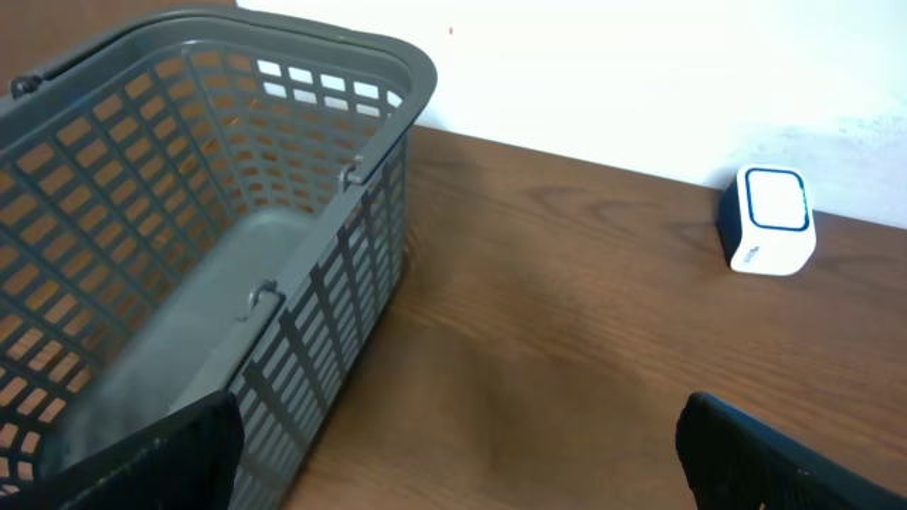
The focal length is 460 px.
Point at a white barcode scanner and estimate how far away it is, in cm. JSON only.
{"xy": [767, 228], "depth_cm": 55.3}
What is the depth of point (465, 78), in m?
0.686
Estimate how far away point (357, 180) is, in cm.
28.6
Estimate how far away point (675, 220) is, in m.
0.646
